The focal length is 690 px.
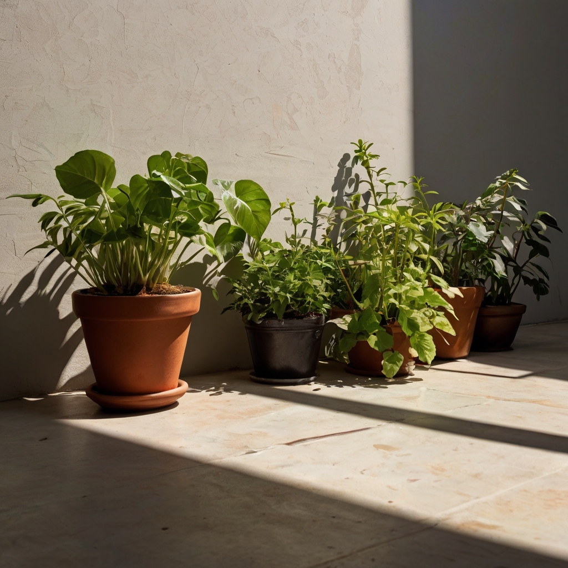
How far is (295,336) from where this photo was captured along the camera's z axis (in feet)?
9.02

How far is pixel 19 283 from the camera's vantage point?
8.21 ft

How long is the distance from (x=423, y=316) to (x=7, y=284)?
161 cm

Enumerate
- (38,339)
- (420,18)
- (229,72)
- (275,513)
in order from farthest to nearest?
(420,18) → (229,72) → (38,339) → (275,513)

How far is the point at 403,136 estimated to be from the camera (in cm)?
375

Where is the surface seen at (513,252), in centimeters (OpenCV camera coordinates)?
(135, -19, 404)

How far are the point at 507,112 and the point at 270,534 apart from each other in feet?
12.2

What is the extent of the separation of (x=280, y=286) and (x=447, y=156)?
1778mm

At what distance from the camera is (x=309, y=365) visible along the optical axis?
9.27 ft

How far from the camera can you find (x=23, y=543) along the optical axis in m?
1.32

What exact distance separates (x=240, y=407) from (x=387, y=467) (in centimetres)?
78

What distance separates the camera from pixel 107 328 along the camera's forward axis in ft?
7.50

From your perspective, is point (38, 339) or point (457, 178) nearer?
point (38, 339)

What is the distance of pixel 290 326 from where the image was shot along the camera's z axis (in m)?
2.73

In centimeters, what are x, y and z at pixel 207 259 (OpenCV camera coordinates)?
(-34, -11, 300)

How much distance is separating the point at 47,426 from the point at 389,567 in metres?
1.33

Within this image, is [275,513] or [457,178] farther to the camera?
[457,178]

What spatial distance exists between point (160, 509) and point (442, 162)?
3.01 m

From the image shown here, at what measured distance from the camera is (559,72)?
188 inches

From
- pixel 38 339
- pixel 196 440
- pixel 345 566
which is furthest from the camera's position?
pixel 38 339

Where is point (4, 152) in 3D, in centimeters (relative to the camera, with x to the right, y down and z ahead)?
(-99, -47, 245)

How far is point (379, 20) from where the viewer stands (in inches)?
141
